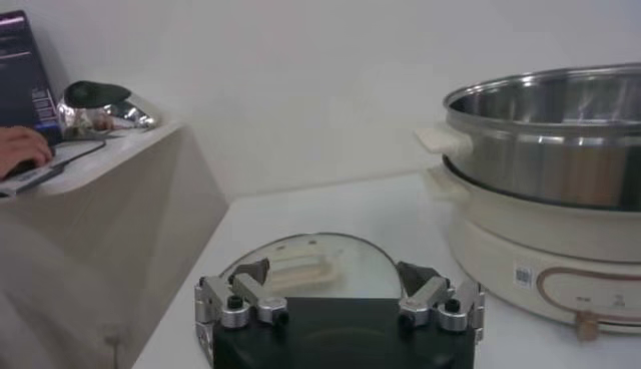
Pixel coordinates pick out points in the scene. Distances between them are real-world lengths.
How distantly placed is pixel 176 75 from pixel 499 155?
64.8cm

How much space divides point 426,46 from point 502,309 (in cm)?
50.1

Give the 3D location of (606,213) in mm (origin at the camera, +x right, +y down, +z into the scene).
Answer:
(231, 22, 265)

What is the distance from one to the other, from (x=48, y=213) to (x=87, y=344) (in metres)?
0.47

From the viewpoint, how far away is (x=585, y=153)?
0.26 metres

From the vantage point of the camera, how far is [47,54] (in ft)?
2.28

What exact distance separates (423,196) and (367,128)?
192 millimetres

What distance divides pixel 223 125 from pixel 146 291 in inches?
21.68

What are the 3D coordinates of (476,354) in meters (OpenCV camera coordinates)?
(0.157, 0.171, 0.332)

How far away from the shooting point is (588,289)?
305 millimetres

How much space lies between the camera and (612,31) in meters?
0.61

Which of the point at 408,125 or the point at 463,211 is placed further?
the point at 408,125

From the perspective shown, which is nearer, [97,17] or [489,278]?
[489,278]

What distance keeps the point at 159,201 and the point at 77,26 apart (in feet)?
1.33

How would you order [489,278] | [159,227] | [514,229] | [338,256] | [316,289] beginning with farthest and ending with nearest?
[159,227] > [338,256] > [316,289] > [489,278] > [514,229]

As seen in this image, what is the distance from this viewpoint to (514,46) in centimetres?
63.9

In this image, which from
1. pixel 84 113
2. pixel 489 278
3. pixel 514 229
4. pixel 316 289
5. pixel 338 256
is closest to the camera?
pixel 514 229

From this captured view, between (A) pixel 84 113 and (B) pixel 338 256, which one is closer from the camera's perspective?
(B) pixel 338 256

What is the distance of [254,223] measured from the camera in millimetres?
656

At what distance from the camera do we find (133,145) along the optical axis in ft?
1.84

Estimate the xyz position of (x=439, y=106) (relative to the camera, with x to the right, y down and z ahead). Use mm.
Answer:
(249, -167, 699)

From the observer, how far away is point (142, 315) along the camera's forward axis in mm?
967

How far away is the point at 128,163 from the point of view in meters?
0.78
